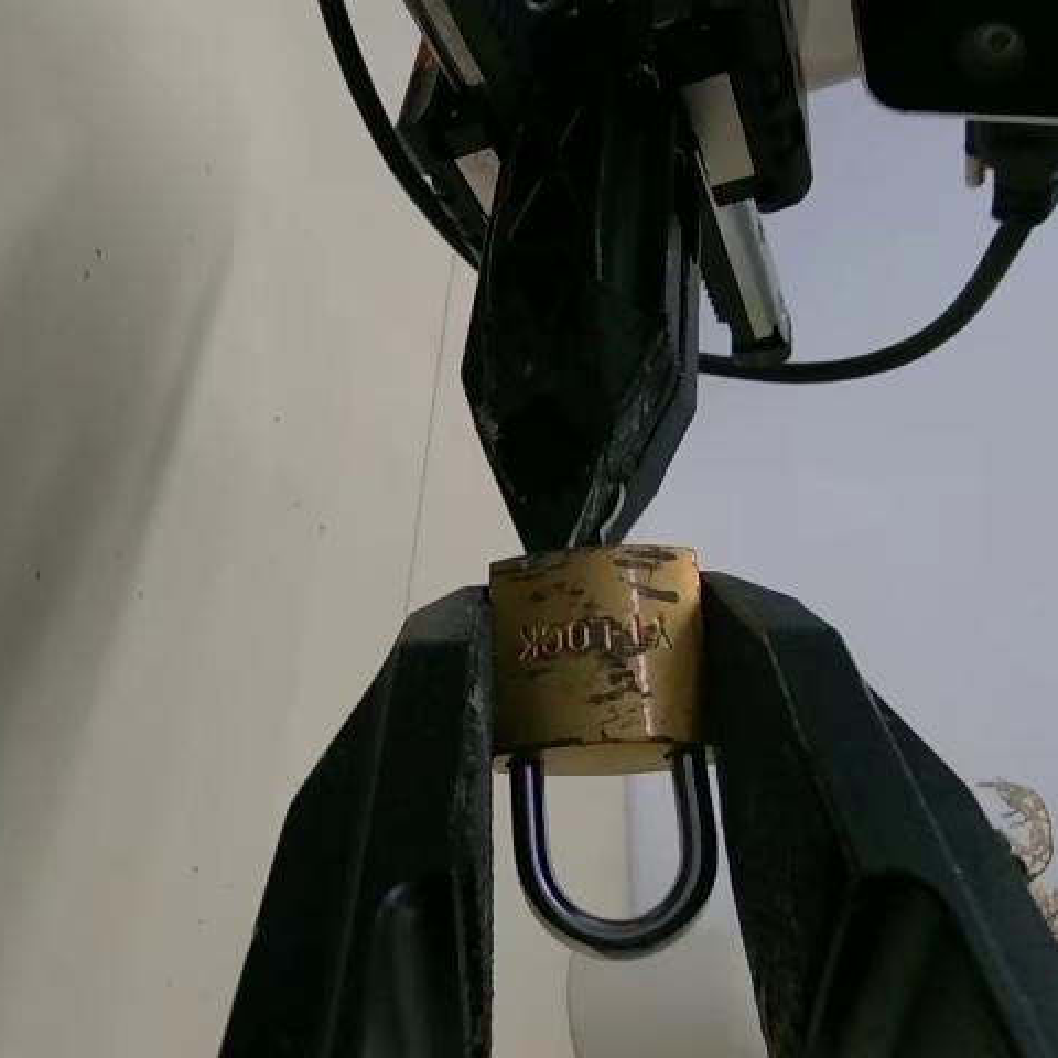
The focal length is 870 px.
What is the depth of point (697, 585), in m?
0.10
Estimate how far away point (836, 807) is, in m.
0.06
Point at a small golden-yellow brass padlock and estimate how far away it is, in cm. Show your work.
Position in the image: (596, 627)
Endpoints: (594, 550), (600, 773)
Size in pixels = sqrt((600 - 594)**2 + (773 - 550)**2) = 223 px
True size ~ 2.5 cm
Distance from the camera = focal length * true size / size in pixels = 870 * 2.5 / 223 = 9.8 cm
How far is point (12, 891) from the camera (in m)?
0.19
